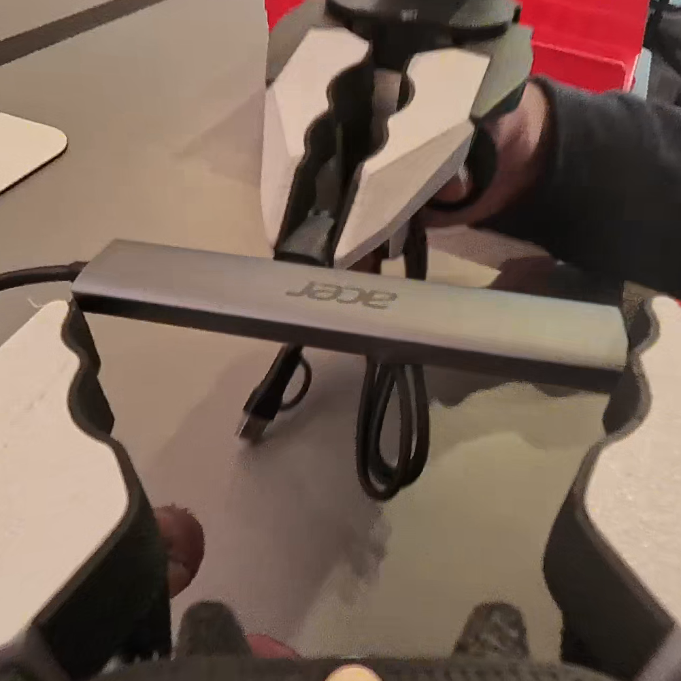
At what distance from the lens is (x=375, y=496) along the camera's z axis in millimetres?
210

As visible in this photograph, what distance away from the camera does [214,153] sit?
0.434m

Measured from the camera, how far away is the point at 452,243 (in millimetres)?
374

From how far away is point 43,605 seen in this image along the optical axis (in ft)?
0.205

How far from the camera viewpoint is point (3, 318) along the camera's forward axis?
30.7 cm

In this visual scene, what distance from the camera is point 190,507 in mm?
241

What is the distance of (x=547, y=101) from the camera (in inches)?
10.23

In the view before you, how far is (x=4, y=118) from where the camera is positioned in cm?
44.2
